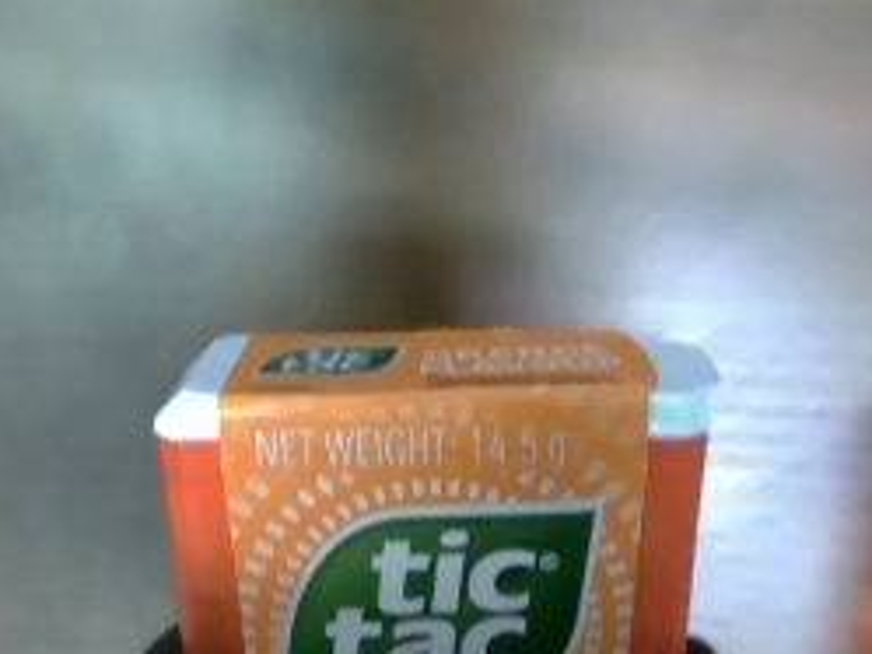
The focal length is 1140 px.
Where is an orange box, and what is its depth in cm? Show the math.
Position in the image: (432, 480)
Edges: (183, 620), (684, 620)
Span in the image = 684 - 183 = 501 px
Physical span ≈ 3.5 cm
Depth = focal length * physical span / span in the image = 1140 * 3.5 / 501 = 8.0 cm
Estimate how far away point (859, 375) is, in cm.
13.8
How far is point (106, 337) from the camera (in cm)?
13.5
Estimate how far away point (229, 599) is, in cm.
7.8
